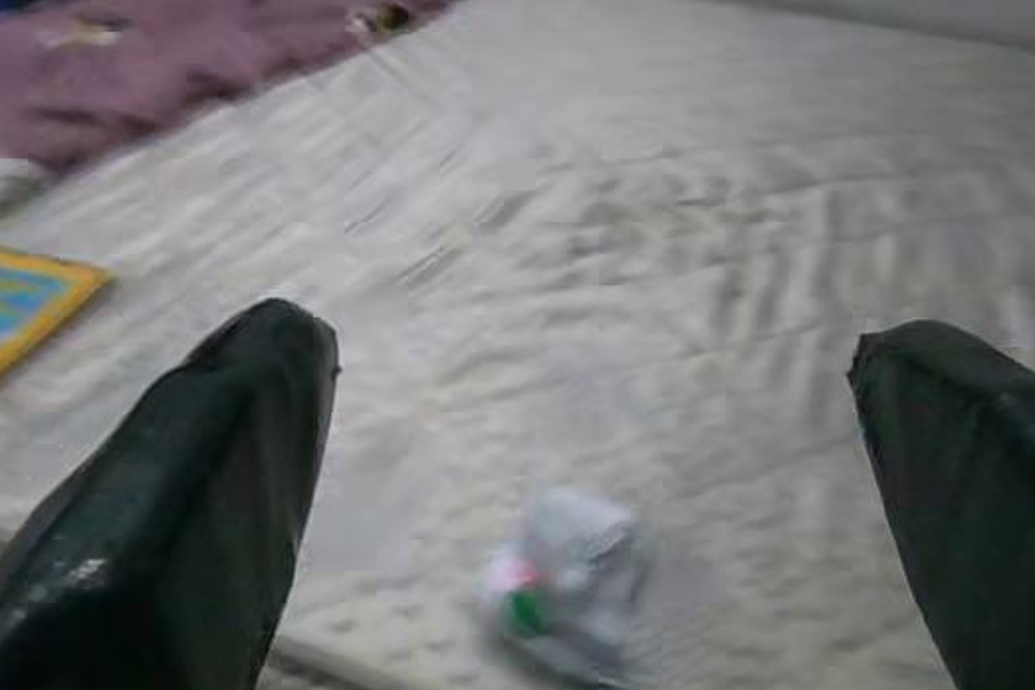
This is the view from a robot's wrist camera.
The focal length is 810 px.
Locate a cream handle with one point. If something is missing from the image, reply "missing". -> missing
Looking at the picture, what's the actual width of the small crumpled wrapper seen at column 564, row 585? Reply in plain English. If something is missing from the image, reply "missing". -> A grasp on the small crumpled wrapper seen at column 564, row 585 requires a jaw opening of about 6.6 cm.
